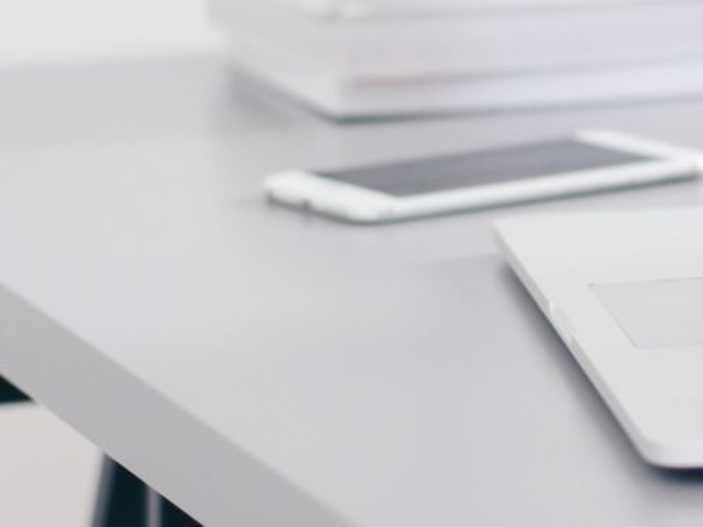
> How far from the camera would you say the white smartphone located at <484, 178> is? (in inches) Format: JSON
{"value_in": 46.7}
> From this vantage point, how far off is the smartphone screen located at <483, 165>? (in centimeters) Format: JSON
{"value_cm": 121.6}
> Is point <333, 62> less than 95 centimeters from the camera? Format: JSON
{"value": false}
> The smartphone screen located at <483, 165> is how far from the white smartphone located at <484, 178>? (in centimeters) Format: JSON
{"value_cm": 3.0}
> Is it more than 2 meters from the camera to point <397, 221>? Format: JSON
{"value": false}
